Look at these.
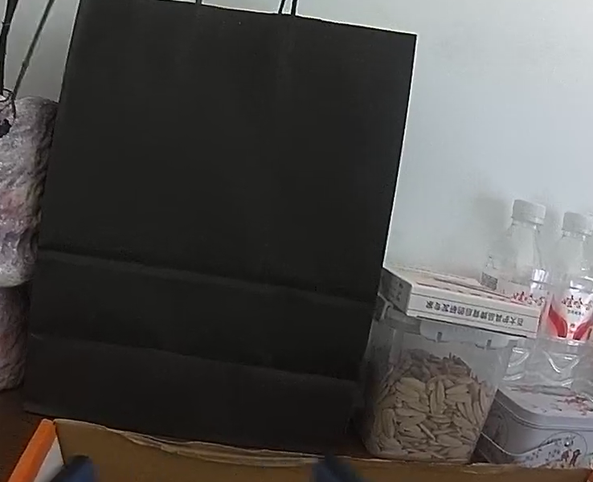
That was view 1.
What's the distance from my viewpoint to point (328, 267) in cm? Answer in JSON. {"estimate_cm": 43.5}
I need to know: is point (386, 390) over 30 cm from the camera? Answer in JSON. {"estimate": true}
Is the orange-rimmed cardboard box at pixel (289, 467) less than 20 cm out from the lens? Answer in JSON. {"estimate": false}
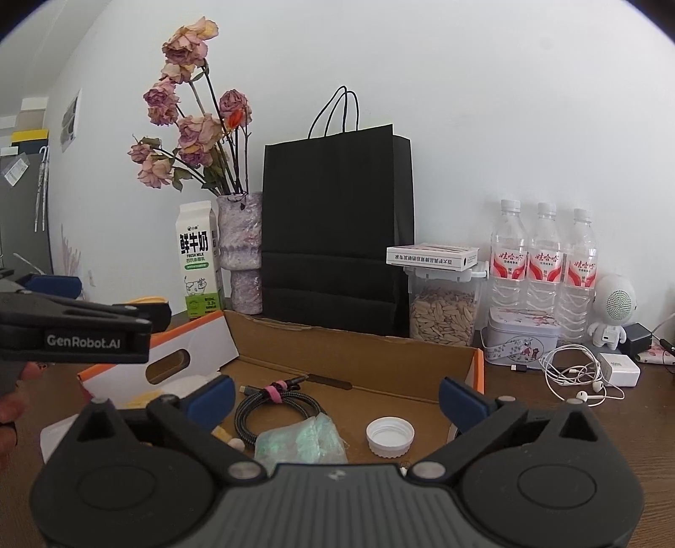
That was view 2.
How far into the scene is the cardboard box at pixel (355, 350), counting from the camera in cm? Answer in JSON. {"estimate_cm": 33.6}
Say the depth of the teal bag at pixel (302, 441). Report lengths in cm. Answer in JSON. {"estimate_cm": 18.9}
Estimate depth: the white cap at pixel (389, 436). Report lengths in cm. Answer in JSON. {"estimate_cm": 24.7}
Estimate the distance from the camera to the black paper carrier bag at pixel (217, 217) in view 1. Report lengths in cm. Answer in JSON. {"estimate_cm": 42.6}
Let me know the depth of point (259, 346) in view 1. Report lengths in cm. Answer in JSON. {"estimate_cm": 43.7}
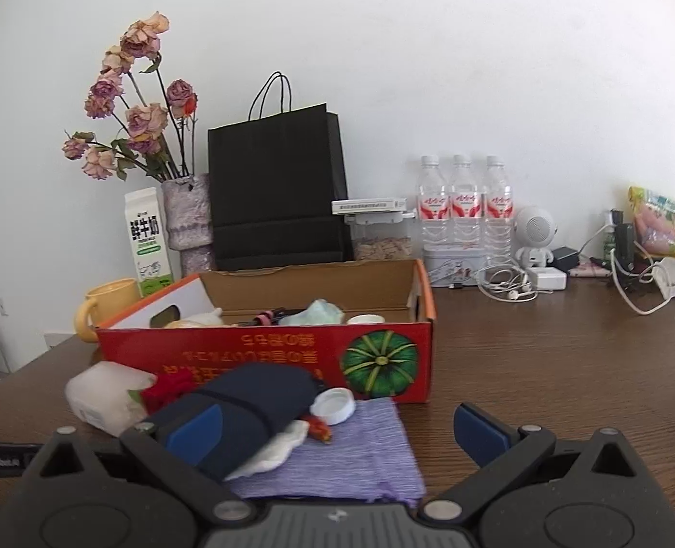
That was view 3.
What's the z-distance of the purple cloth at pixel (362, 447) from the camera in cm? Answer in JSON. {"estimate_cm": 20.4}
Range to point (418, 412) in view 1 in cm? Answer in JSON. {"estimate_cm": 45.3}
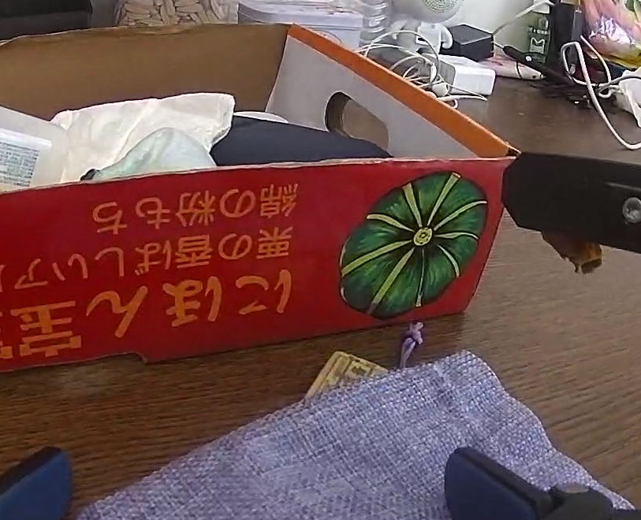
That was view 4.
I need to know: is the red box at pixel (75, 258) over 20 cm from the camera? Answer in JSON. {"estimate": false}
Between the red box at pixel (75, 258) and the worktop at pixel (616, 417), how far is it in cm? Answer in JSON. {"estimate_cm": 19.6}
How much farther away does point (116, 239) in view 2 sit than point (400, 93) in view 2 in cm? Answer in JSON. {"estimate_cm": 57.6}
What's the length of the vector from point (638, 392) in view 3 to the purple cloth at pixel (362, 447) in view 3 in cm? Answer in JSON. {"estimate_cm": 25.6}
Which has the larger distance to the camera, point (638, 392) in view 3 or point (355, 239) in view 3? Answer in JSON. {"estimate": "point (355, 239) in view 3"}
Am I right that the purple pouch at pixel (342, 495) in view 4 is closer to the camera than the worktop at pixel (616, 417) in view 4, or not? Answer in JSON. {"estimate": true}
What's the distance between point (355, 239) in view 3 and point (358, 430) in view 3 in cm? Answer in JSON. {"estimate_cm": 42.7}
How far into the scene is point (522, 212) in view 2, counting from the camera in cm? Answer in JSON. {"estimate_cm": 42.5}
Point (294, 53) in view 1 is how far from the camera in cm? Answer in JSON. {"estimate_cm": 42.4}
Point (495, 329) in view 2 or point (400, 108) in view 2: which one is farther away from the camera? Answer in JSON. {"estimate": "point (400, 108) in view 2"}
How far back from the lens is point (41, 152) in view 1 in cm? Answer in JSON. {"estimate_cm": 42.4}
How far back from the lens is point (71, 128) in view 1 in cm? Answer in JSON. {"estimate_cm": 40.7}
